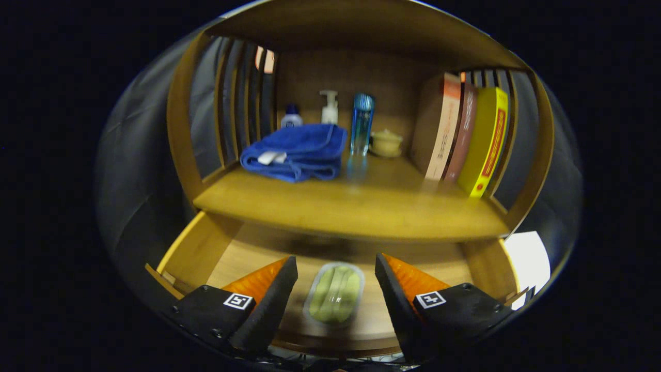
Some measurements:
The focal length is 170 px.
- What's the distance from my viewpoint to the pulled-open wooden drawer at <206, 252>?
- 0.210 m.
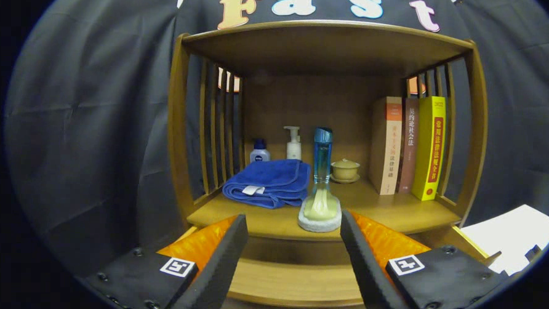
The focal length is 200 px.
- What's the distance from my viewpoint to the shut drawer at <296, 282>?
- 0.322 m.
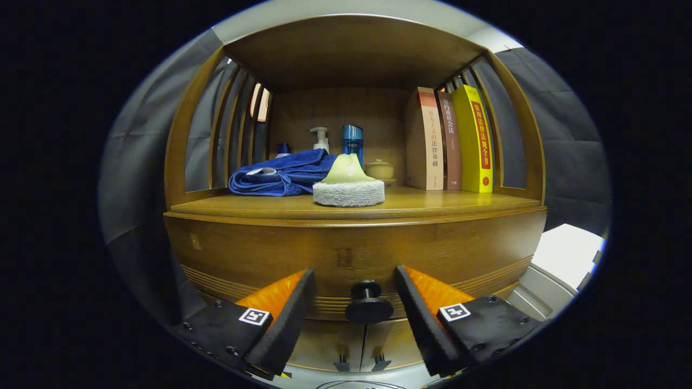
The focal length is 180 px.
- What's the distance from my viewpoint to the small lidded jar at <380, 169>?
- 0.449 m.
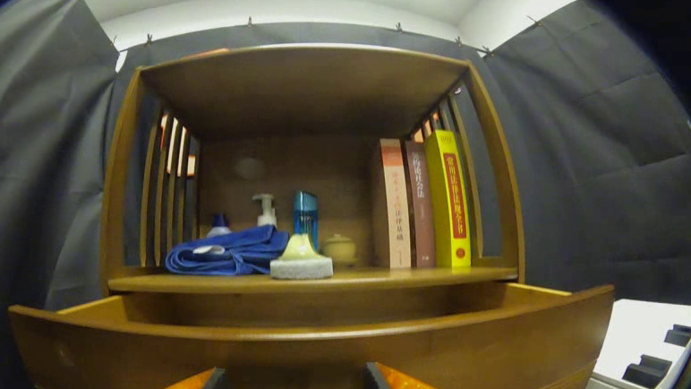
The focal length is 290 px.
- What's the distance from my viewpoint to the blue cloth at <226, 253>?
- 0.431 m.
